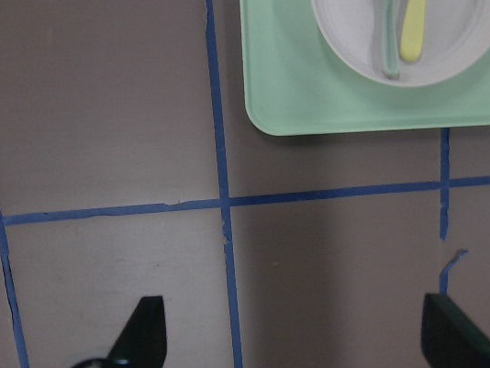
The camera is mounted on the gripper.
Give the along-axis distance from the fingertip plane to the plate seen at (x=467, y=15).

32.0 centimeters

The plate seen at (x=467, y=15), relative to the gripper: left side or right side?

right

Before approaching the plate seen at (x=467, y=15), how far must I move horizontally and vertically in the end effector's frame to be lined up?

19.0 centimeters to the right and 16.8 centimeters up

